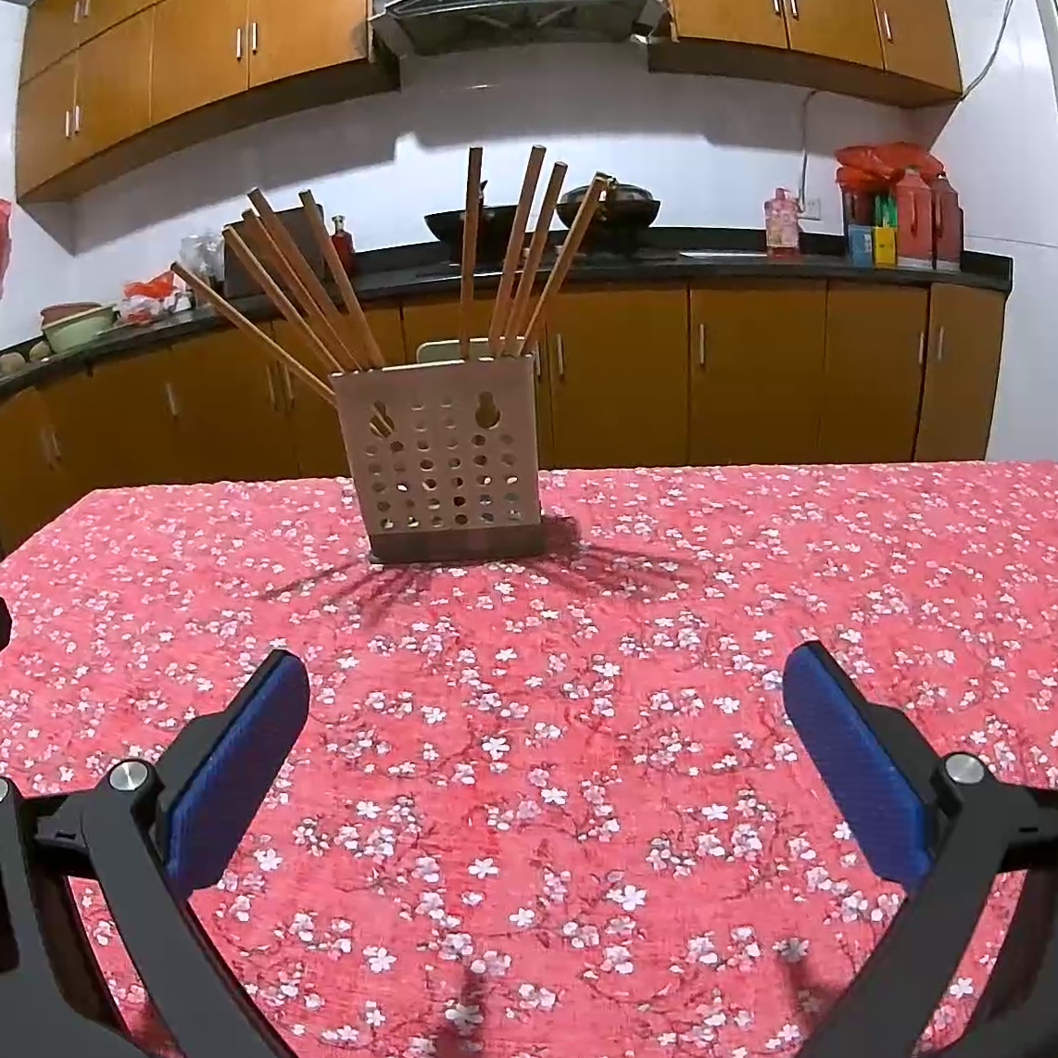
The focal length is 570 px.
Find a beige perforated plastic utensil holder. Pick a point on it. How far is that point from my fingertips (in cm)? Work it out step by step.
Where the fingertips would meet: pixel (552, 644), depth ≈ 12.9 cm
Beige perforated plastic utensil holder: pixel (447, 489), depth ≈ 38.6 cm
Ahead = object depth − fingertip depth = 38.6 − 12.9 = 25.7 cm
Right of the fingertips ≈ -6.9 cm
Down from the fingertips ≈ -3.5 cm
Distance = √(ahead² + right² + down²) = √(25.7² + (-6.9)² + (-3.5)²) = 26.8 cm
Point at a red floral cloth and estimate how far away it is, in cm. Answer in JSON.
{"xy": [546, 844], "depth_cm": 19.9}
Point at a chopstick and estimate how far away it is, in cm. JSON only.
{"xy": [525, 280], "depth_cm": 31.2}
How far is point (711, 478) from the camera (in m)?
0.510
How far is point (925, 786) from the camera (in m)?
0.061
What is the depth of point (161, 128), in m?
1.350
